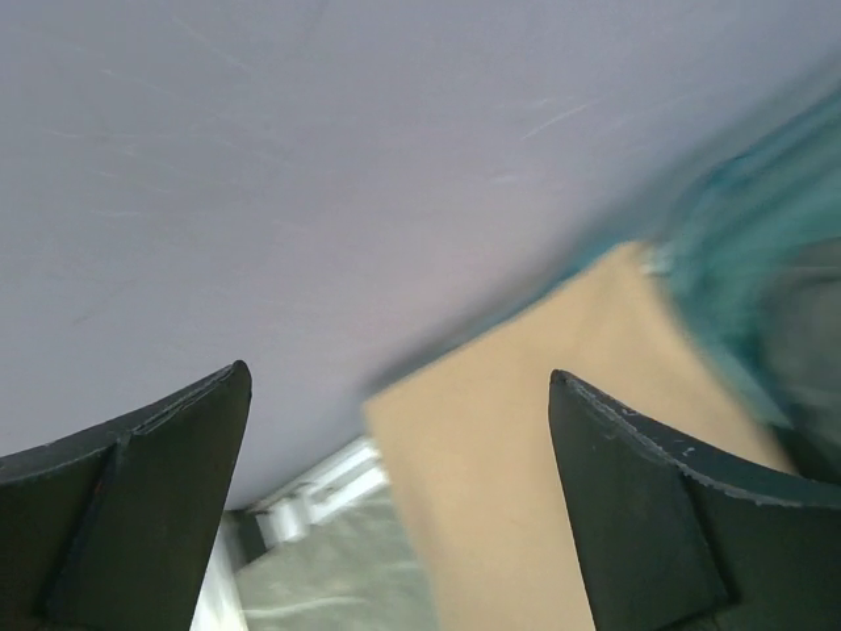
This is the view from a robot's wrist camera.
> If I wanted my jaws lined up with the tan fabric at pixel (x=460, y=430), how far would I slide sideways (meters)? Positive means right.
+0.033
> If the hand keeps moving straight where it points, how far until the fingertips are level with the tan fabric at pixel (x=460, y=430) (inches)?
3.2
